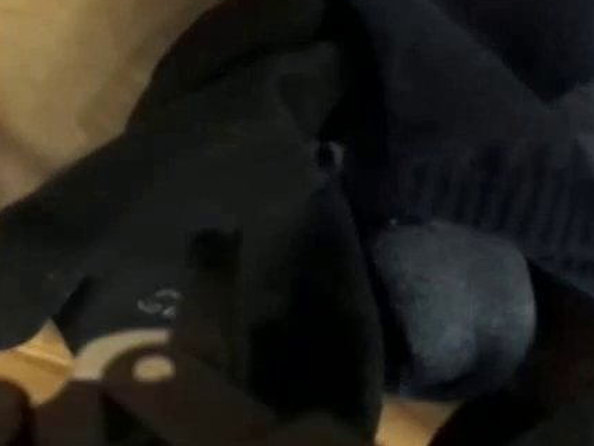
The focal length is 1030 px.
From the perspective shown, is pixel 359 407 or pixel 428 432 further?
pixel 428 432

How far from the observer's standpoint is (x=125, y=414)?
0.368 feet

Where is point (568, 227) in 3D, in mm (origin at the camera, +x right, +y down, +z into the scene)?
(47, 1, 175)

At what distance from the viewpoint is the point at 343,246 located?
0.180 metres

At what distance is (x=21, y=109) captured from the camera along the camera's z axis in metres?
0.207

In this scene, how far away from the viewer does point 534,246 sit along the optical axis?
0.179m

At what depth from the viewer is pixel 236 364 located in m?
0.131

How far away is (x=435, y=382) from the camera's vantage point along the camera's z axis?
20.3 centimetres

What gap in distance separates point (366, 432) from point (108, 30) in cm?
9.2

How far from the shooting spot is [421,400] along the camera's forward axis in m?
0.208

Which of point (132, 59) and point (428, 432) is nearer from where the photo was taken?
point (132, 59)

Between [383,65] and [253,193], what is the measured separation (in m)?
0.031

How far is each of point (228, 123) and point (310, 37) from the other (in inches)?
0.75

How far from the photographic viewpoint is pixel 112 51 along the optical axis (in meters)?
0.198

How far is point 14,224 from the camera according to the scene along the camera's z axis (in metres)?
0.183

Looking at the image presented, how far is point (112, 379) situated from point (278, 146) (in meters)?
0.060

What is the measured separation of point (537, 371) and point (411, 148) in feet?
0.190

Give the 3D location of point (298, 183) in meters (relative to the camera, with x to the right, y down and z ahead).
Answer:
(0.000, -0.007, 0.171)

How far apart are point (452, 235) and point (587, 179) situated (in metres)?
0.026

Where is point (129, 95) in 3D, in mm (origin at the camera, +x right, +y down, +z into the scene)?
(-33, -25, 203)
